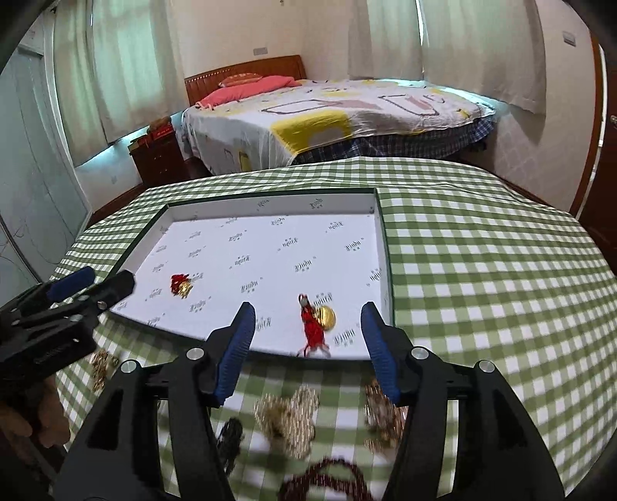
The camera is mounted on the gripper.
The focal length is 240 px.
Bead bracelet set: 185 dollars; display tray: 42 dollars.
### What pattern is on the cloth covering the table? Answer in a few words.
Green and white checks

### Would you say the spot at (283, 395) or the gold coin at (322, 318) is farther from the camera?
The gold coin at (322, 318)

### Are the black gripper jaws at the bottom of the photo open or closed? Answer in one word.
Open

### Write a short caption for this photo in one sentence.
A robot gripper reaches over a table with a white tray and beaded items, with a bed in the background.

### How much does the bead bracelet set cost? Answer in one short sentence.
The bead bracelet set costs 185 dollars.

